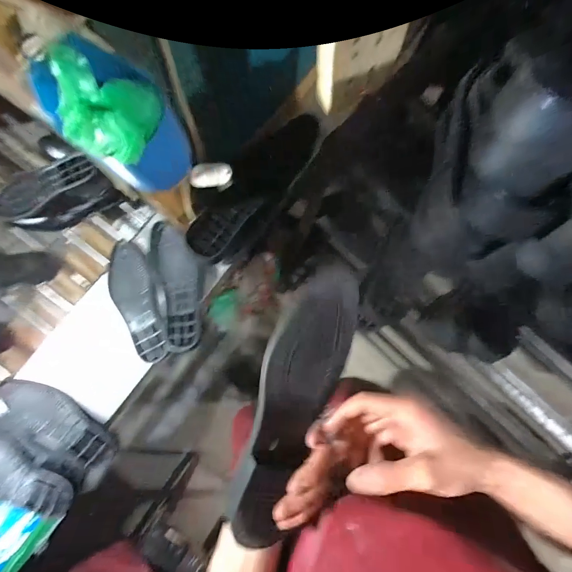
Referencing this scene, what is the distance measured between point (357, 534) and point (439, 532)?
7.5cm

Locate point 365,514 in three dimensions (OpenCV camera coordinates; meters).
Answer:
(0.079, 0.229, 0.319)

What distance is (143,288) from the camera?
0.74m

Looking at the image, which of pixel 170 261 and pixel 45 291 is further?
pixel 45 291

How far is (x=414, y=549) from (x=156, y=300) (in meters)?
0.64

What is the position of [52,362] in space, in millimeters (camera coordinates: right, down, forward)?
(-589, 192, 803)

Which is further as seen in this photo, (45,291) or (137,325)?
(45,291)

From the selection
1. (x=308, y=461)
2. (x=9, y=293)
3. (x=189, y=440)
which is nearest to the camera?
(x=308, y=461)

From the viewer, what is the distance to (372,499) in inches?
12.87

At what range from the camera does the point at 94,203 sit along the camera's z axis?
80.3 centimetres

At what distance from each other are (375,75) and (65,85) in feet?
0.97

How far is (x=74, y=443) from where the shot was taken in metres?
0.71

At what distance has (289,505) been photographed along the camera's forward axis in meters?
0.32

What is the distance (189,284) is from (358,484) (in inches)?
20.99

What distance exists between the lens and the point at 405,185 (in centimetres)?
77.3

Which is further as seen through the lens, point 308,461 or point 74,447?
point 74,447

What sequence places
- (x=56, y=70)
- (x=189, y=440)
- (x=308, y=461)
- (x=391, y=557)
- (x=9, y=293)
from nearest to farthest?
(x=56, y=70) < (x=391, y=557) < (x=308, y=461) < (x=9, y=293) < (x=189, y=440)

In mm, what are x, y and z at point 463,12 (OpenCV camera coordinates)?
(505, -778, 909)

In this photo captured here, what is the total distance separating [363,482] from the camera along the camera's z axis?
29.3 centimetres

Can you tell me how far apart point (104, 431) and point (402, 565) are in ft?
2.27

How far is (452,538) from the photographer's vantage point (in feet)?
0.89

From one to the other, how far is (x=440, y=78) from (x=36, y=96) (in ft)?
3.04

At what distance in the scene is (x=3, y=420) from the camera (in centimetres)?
71.3
